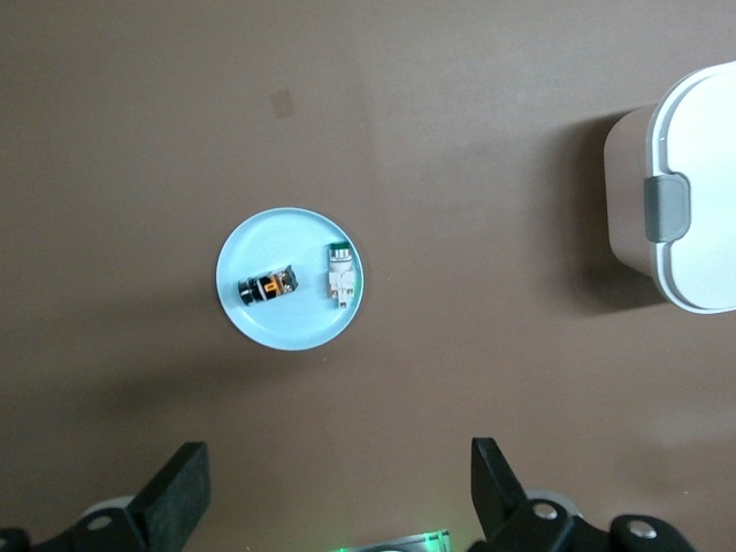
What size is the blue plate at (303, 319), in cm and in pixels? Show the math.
True span ≈ 18.6 cm
Edges: (216, 279), (362, 279)
Span in the image = 362 − 216 = 146 px
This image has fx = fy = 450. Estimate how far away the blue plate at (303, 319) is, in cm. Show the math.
Depth = focal length × true span / span in the image = 450 × 18.6 / 146 = 57.3 cm
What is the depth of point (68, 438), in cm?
62.0
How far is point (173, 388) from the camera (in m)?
0.609
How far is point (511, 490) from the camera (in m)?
0.116
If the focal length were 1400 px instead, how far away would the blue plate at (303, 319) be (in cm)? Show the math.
Depth = focal length × true span / span in the image = 1400 × 18.6 / 146 = 178.4 cm
